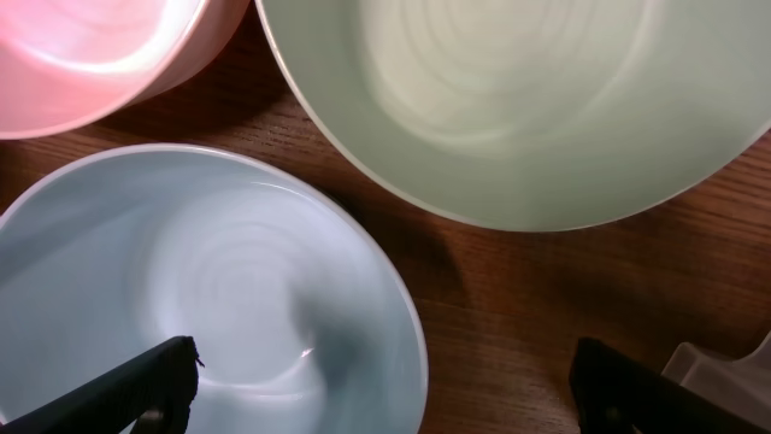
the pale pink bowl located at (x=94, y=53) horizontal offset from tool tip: left 0.094 metres
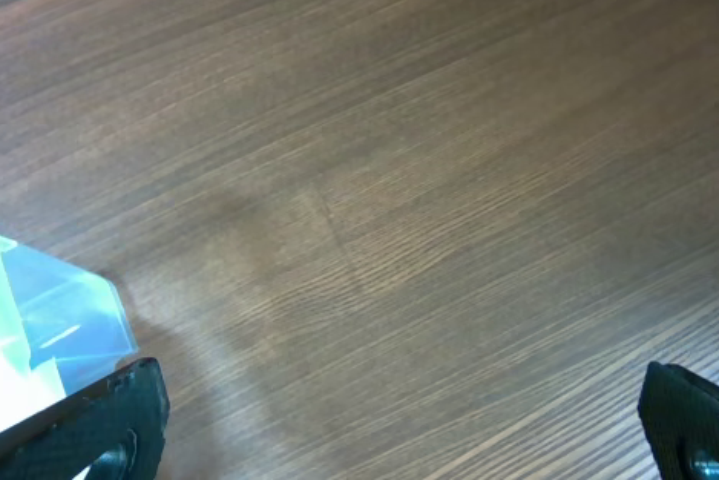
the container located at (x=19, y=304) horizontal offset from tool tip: left 0.203 metres
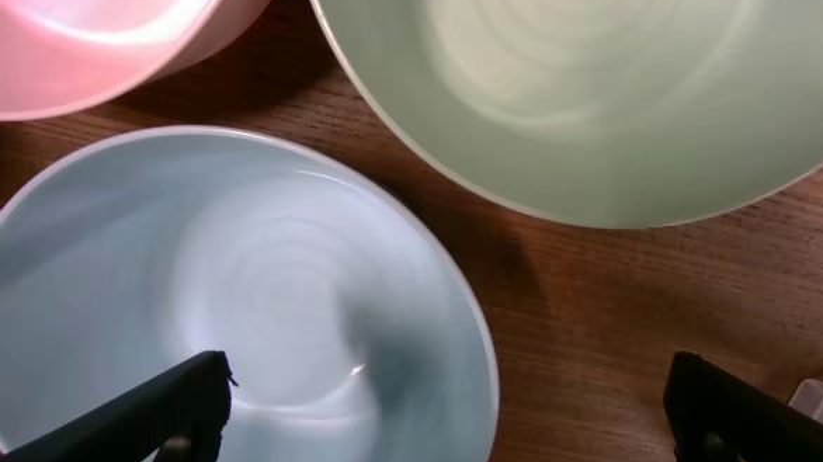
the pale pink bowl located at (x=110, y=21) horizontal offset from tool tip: left 0.094 metres
